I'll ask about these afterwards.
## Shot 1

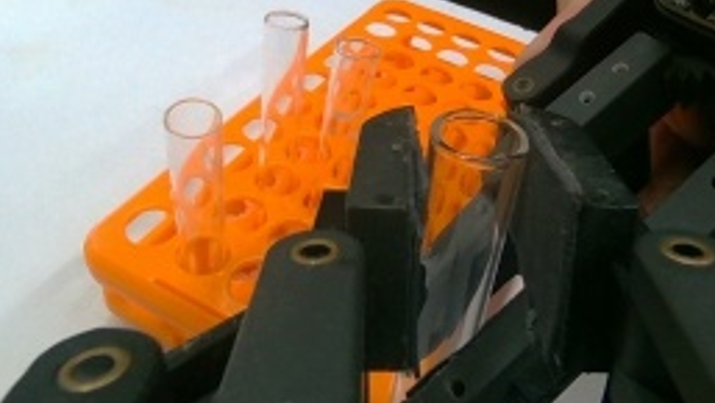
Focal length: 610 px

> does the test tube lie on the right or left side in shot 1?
left
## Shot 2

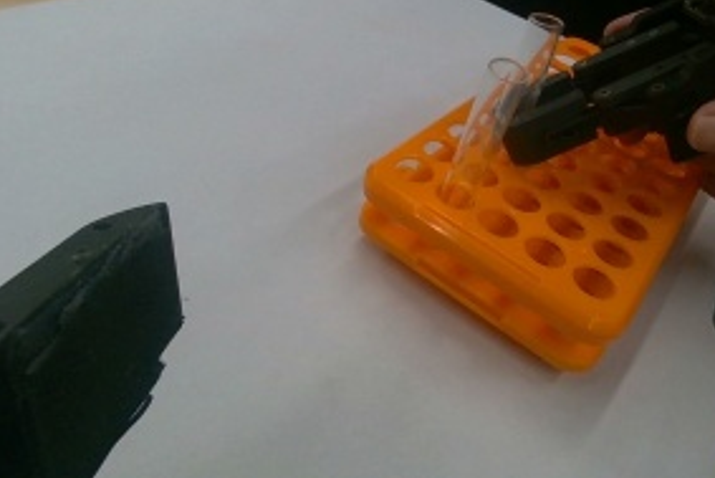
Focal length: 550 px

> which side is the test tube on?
right
